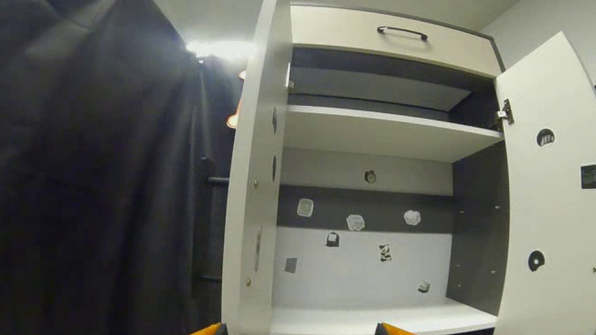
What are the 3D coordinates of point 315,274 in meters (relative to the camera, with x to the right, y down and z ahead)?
(0.046, 0.315, 0.712)

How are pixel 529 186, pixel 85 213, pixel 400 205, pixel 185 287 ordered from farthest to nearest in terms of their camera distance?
pixel 185 287, pixel 400 205, pixel 85 213, pixel 529 186

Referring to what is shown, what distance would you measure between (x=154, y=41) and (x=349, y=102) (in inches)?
28.19

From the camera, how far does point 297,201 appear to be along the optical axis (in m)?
0.746

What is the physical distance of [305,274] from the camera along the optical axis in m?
0.712

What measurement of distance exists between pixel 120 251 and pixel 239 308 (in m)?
0.696

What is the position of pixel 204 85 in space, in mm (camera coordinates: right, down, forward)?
(-425, -435, 1242)

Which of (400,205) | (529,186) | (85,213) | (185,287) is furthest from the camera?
(185,287)

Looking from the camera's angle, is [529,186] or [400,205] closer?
[529,186]

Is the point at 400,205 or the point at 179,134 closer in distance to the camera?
the point at 400,205

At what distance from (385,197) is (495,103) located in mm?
408

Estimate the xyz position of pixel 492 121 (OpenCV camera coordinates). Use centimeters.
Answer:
(46.2, -13.8, 58.1)

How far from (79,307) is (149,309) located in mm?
318

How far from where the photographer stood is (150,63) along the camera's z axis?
2.796 ft

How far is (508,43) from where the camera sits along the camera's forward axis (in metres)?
1.489

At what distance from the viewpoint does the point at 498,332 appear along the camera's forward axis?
0.389 metres

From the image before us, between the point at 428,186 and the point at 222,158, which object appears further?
the point at 222,158

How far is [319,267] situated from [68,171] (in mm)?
682

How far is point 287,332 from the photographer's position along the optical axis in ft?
1.400

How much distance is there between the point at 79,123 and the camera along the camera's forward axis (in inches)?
21.45

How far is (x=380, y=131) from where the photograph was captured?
623mm

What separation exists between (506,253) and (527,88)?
394mm

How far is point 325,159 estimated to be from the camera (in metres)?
0.770
